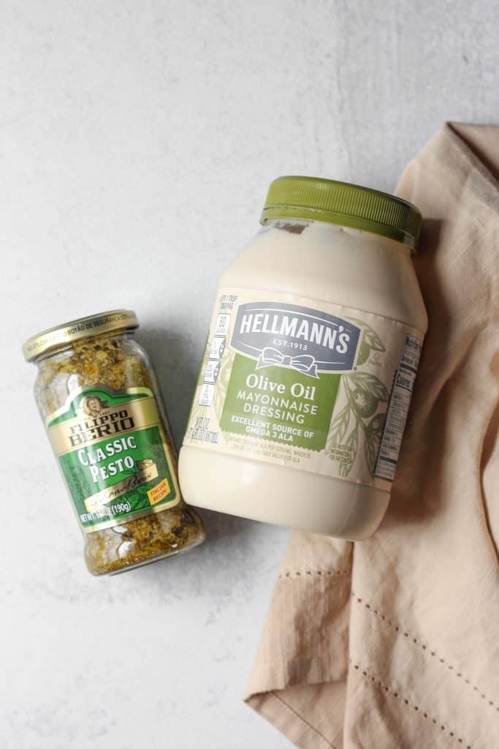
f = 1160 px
[INFO] line length the hellmann's label at (305, 385) to the gold metal lid at (78, 332) (cm): 12.2
[INFO] size winner the gold metal lid at (78, 332) or the jar of pesto at (111, 442): jar of pesto
[INFO] the hellmann's label at (305, 385) distance to camera (cm): 55.0
[INFO] the jar of pesto at (111, 442) depth (cm): 59.0
[INFO] the hellmann's label at (305, 385) width (cm): 10.1
[INFO] width across the jar of pesto at (111, 442) (cm): 5.9
